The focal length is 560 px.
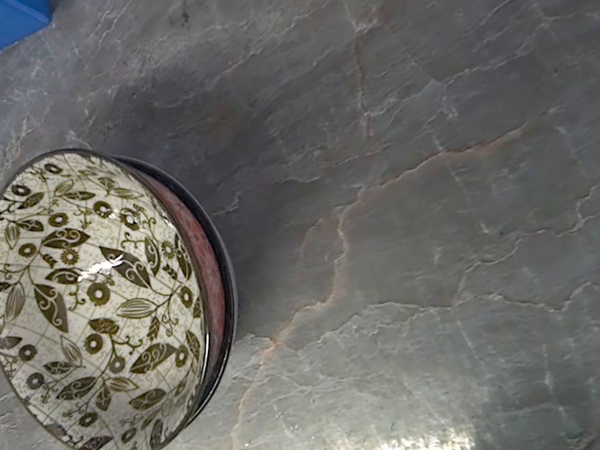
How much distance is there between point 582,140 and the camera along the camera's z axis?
0.797 feet

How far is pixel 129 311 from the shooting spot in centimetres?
25.8

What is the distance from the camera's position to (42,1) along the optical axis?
0.287 meters

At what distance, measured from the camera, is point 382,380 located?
0.257 metres

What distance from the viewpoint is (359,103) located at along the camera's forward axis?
26.1 cm

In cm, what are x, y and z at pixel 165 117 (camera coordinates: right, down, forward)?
(-6.9, -5.0, 28.1)

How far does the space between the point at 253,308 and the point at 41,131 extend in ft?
0.497

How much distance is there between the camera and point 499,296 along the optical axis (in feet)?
0.814

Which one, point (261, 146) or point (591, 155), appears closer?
point (591, 155)

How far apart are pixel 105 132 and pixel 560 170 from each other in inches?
8.21

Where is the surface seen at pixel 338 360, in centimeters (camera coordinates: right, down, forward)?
(1.6, 5.9, 26.1)

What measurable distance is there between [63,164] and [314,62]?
12.1cm

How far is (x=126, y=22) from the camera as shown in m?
0.287

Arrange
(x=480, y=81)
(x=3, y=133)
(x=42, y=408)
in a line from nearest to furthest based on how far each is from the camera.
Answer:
(x=42, y=408), (x=480, y=81), (x=3, y=133)

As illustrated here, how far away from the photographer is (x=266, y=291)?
0.269 metres

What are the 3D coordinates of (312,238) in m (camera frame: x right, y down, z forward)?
(0.004, 0.006, 0.264)

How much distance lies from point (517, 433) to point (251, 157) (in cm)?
15.9

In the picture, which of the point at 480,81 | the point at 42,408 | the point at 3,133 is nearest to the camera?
the point at 42,408

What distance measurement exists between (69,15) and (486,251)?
9.23 inches

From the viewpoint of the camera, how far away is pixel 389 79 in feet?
0.848

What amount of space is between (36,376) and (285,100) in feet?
0.541

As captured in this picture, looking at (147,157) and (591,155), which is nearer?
(591,155)
